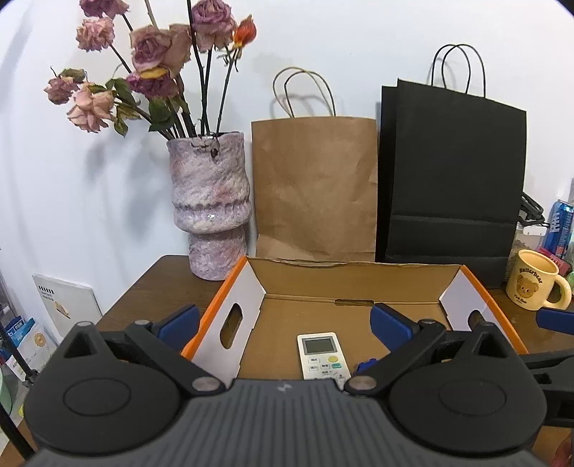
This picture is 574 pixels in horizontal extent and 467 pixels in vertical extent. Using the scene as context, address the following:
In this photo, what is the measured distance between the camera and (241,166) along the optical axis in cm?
40.1

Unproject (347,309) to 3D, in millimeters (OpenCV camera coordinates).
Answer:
(90, 100, 370)

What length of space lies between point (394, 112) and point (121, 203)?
58.9cm

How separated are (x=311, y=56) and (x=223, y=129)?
0.207 meters

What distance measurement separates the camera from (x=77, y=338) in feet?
0.226

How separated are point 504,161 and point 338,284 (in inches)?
13.31

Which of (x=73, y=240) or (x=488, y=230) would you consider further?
(x=73, y=240)

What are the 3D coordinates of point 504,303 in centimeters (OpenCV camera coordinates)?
(38.0, 11.0, 34.0)

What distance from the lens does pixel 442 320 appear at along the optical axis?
1.067ft

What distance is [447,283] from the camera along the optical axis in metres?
0.349

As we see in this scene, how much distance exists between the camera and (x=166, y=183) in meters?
0.510

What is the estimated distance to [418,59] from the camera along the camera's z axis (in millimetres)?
356

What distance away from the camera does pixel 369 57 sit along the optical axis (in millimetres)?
371

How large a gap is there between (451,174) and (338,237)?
0.207 meters

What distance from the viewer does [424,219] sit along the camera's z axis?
0.363m

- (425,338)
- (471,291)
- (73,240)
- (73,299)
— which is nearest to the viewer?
(425,338)

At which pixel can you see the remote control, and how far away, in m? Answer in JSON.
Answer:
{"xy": [322, 356], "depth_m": 0.271}

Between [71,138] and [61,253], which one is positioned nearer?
[71,138]
